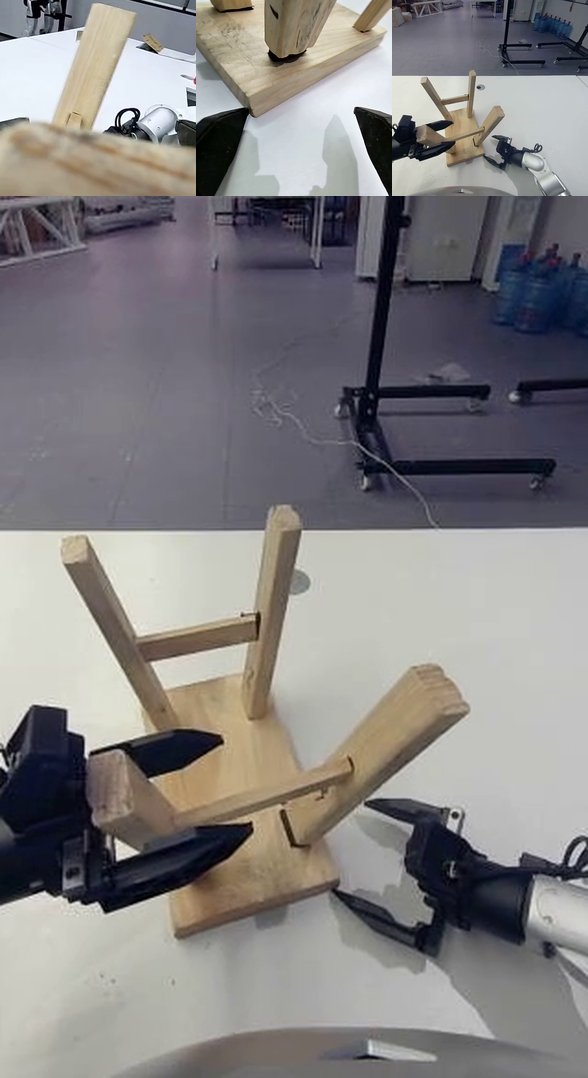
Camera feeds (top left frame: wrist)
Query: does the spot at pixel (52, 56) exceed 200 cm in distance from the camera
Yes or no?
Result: no
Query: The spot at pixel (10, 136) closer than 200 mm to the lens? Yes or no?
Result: yes
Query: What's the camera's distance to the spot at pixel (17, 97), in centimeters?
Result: 48.9 cm
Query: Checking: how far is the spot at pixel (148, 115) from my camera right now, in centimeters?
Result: 34.5 cm
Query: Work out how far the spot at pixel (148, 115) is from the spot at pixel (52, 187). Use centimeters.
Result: 31.2 cm
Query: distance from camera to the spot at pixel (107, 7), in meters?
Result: 0.091 m
